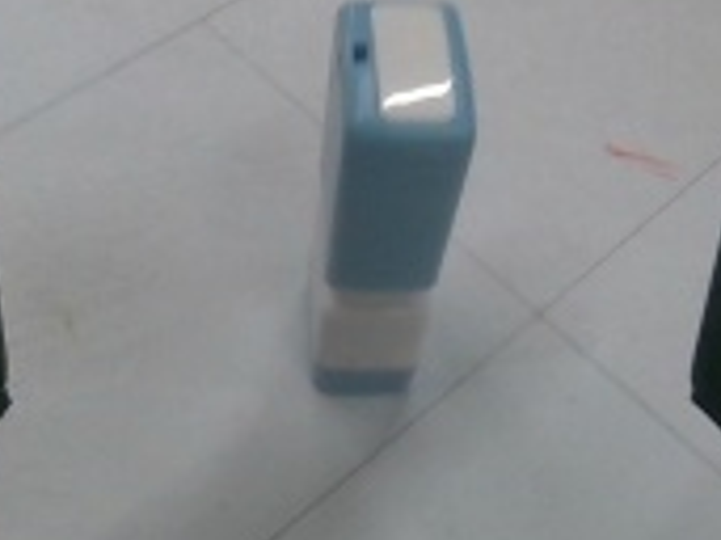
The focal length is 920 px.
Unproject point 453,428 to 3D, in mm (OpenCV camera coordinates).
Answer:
(14, 25, 143)

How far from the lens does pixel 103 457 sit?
0.440ft

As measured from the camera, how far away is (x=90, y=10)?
7.35 inches

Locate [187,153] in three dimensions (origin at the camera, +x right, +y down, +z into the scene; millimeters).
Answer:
(-32, -21, 168)

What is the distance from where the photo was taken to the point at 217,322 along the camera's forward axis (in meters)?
0.149

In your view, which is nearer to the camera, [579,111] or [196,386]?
[196,386]

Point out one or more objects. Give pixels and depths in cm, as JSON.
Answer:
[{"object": "small blue stamp", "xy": [394, 187], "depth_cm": 10.3}]

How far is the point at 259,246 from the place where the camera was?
0.519 feet

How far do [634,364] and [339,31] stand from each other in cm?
7.8

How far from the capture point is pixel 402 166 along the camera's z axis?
0.329 ft

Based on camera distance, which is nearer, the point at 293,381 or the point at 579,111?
the point at 293,381

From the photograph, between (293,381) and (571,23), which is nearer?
(293,381)

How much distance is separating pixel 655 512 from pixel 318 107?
0.094 meters

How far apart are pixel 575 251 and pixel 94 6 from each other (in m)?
0.108

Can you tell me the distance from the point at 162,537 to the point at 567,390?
0.067 metres

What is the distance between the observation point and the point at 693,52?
194mm

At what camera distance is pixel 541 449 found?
0.142 metres

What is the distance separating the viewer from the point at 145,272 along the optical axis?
15.3 cm
